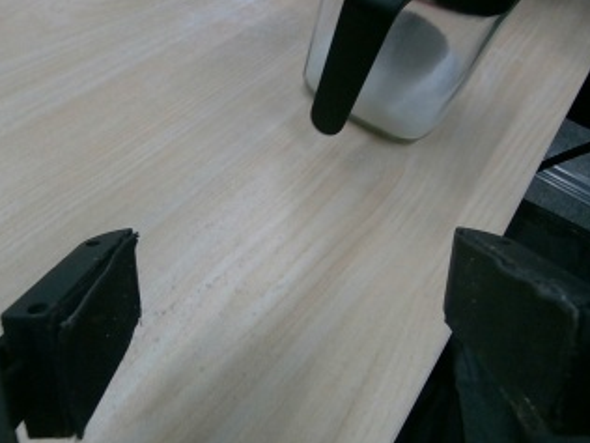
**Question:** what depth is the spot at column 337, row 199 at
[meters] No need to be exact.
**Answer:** 0.18 m

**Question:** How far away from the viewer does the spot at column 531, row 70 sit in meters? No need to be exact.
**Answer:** 0.26 m

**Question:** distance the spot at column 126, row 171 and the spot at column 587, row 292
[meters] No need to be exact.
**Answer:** 0.16 m

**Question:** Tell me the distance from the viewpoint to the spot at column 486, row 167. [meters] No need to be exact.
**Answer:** 0.21 m

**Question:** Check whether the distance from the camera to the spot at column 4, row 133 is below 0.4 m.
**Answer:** Yes

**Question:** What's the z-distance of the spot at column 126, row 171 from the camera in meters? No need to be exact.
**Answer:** 0.17 m

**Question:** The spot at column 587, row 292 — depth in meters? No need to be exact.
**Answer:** 0.07 m

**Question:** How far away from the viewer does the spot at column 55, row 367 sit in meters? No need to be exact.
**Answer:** 0.06 m

